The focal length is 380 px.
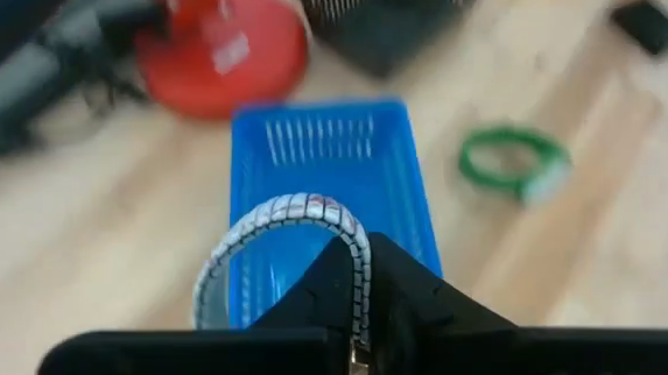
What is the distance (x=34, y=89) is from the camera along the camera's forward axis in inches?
11.67

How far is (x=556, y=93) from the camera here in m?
0.328

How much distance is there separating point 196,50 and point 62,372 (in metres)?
0.316

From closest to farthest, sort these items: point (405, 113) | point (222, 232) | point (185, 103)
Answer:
point (405, 113) → point (222, 232) → point (185, 103)

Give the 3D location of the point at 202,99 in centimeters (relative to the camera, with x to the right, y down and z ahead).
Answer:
(-10.3, -6.9, 29.1)

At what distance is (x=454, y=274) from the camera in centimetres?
26.0

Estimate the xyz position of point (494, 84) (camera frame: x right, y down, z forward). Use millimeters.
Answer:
(141, -90, 332)

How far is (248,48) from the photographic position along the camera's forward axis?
0.311m

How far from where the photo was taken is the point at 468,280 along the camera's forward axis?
25.8 centimetres

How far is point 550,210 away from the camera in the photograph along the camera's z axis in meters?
0.281

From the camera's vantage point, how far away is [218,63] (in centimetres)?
30.4

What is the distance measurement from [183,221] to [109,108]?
0.422 ft

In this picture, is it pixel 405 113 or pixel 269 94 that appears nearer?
pixel 405 113

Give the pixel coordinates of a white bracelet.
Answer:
(288,223)

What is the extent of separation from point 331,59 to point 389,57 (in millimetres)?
53

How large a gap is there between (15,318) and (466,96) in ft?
1.228

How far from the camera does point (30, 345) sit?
0.237 meters

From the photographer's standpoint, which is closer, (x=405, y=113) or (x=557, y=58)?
(x=405, y=113)
